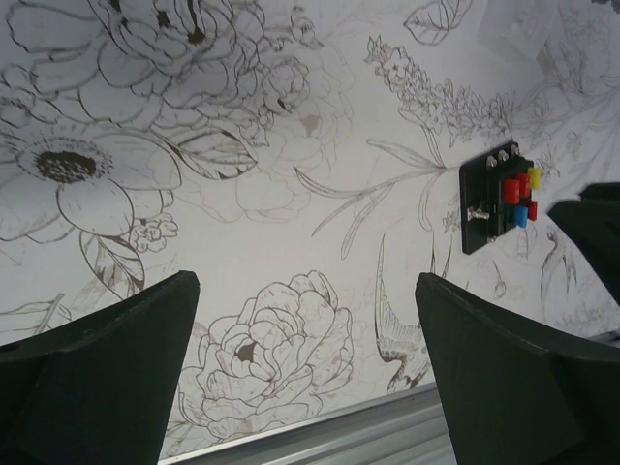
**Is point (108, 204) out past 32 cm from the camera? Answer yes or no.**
no

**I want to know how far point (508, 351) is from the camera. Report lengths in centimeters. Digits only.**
7.9

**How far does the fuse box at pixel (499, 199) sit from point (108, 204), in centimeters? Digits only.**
28.3

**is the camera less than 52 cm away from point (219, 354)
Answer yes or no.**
yes

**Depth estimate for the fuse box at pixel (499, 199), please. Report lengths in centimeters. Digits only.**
30.9

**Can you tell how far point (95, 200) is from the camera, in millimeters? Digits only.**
182

